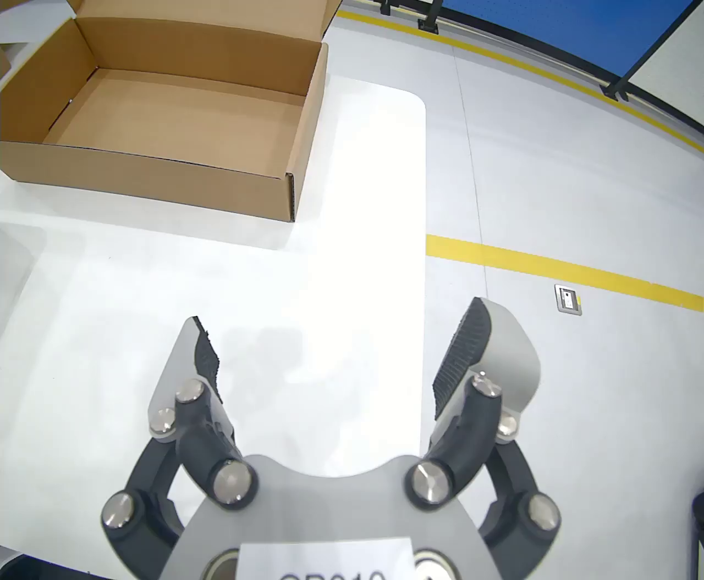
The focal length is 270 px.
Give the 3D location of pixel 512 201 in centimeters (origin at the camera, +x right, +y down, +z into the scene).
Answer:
(67.8, -32.2, 104.7)

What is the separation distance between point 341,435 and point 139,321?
0.668 feet

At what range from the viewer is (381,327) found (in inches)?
9.88

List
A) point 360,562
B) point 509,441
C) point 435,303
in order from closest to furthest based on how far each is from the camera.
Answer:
point 360,562 → point 509,441 → point 435,303

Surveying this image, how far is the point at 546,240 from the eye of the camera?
3.315ft

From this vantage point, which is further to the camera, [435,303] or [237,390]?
[435,303]

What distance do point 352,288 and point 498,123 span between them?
1391 mm

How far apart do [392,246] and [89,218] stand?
316 millimetres

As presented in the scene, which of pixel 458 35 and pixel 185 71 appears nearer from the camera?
pixel 185 71

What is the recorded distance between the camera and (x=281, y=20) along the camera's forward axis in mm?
295

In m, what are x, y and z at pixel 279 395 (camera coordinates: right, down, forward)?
(-0.056, 0.096, 0.220)

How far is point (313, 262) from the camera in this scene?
0.878 feet

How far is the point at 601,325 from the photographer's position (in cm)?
91.8

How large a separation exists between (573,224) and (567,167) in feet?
1.095

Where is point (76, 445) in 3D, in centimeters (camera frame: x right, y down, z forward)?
(-21.1, 12.9, 18.9)

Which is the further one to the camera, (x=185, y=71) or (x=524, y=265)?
(x=524, y=265)

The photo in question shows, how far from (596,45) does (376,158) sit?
2.213 m

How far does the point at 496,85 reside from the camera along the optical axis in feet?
4.260

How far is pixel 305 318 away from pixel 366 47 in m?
1.520

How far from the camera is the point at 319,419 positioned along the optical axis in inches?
8.57

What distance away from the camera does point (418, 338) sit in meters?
0.251

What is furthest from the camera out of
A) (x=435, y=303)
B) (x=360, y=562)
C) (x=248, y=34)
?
(x=435, y=303)

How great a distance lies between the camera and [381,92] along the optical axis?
370mm
